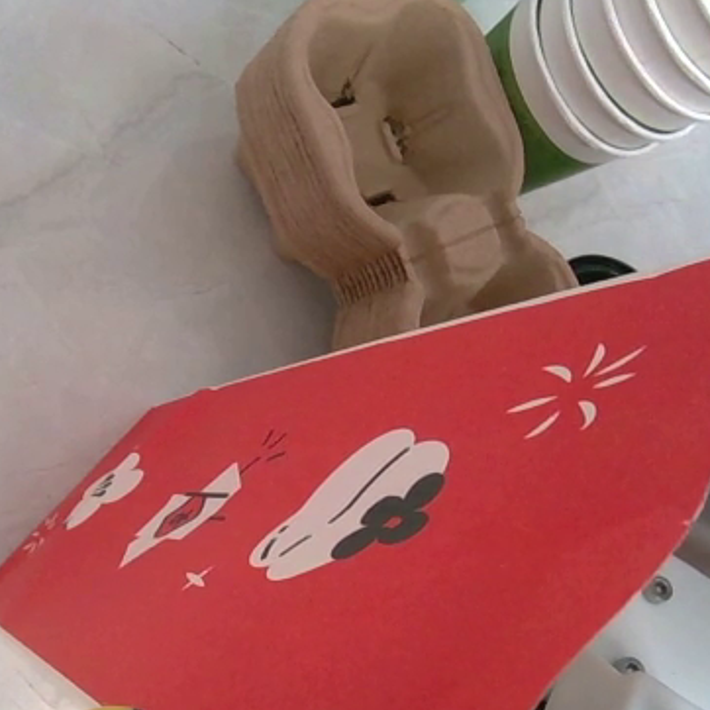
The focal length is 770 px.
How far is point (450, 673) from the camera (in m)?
0.075
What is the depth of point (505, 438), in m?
0.097
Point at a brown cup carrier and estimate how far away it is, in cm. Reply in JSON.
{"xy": [379, 144], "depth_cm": 34.3}
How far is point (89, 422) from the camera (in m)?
0.321
